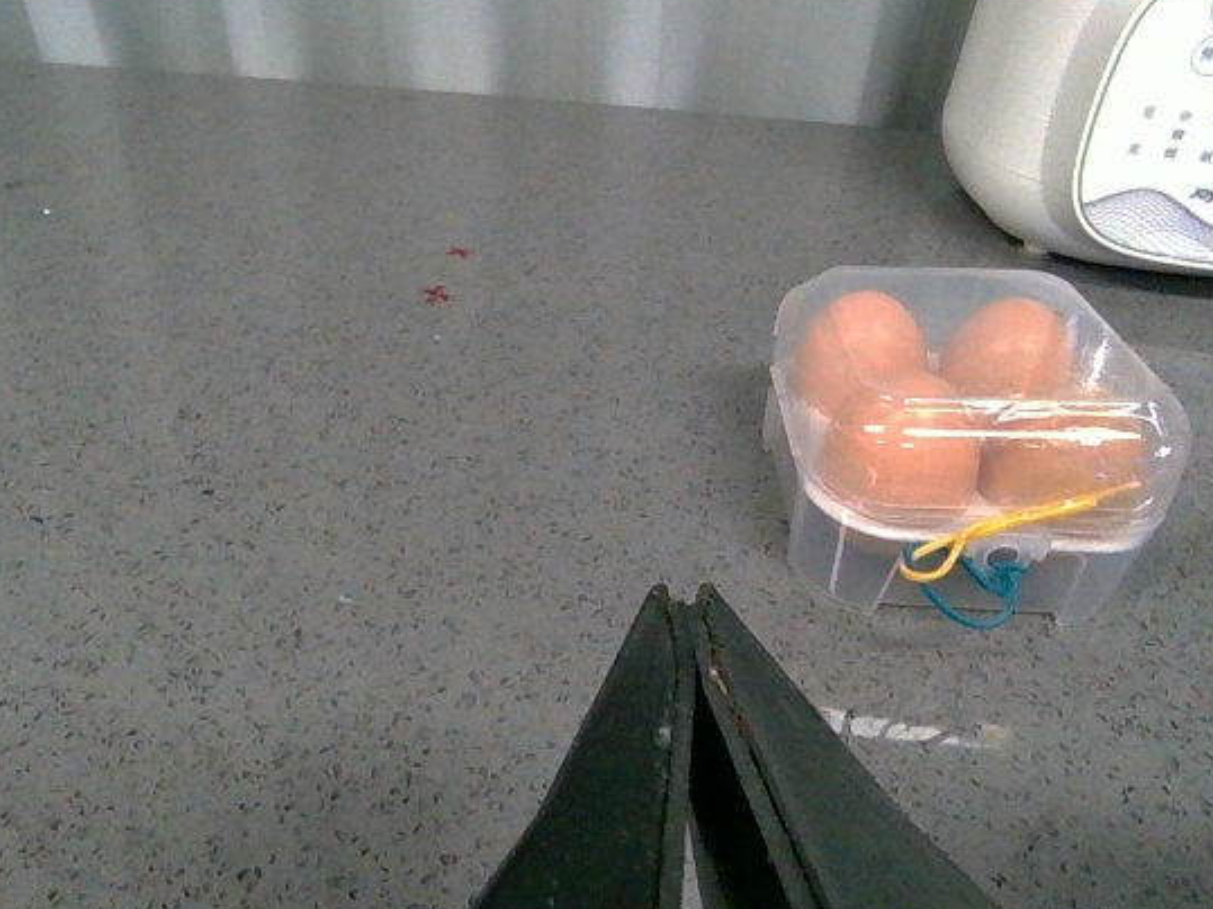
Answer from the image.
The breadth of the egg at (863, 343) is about 40 mm.
